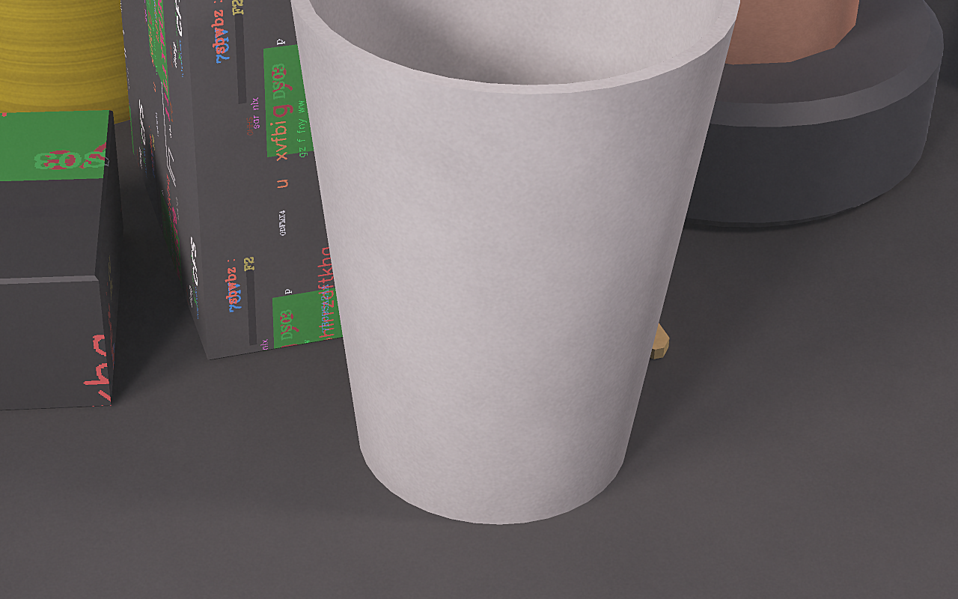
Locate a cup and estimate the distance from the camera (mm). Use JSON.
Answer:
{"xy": [504, 228], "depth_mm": 337}

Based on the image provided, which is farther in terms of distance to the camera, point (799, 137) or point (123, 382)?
point (799, 137)

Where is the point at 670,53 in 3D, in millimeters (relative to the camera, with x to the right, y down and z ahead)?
(37, -47, 376)

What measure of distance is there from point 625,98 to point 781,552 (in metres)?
0.110

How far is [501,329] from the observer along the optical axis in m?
0.353

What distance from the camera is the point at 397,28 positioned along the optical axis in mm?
386

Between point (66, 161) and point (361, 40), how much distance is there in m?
0.087

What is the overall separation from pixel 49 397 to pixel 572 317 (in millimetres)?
123

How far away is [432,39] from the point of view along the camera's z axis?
0.392 meters

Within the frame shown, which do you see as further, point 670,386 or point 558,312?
point 670,386

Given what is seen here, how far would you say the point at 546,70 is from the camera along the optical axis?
39.8cm

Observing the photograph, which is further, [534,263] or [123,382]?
[123,382]

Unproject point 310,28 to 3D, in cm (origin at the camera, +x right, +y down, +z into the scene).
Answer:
(-2.9, -4.7, 33.4)

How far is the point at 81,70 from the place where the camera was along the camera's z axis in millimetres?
497

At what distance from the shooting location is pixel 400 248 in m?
0.348

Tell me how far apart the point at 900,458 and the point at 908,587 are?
0.128 ft

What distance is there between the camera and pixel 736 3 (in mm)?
347

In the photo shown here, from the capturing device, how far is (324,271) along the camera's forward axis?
42.5 cm
